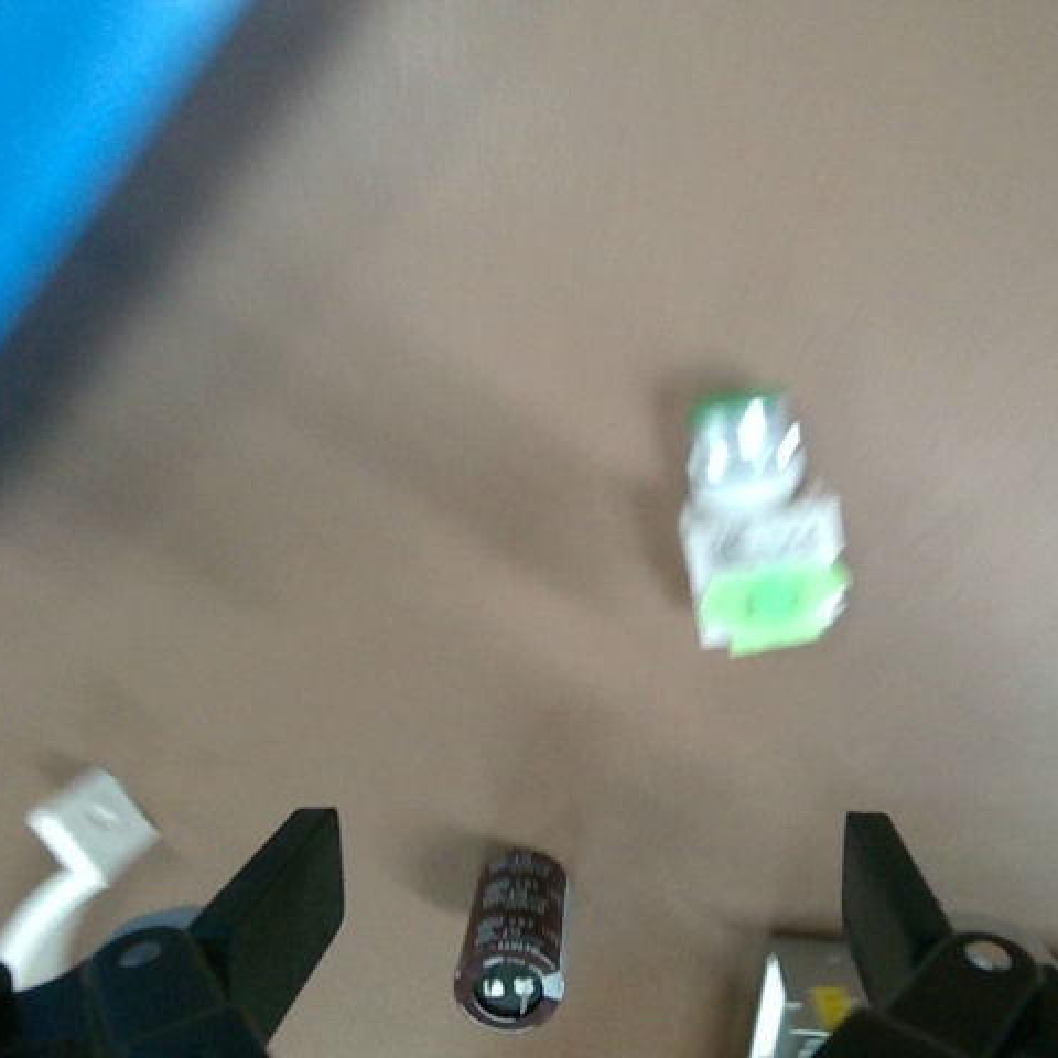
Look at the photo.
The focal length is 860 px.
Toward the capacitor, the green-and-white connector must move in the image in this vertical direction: down.
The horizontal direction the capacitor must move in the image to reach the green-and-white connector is right.
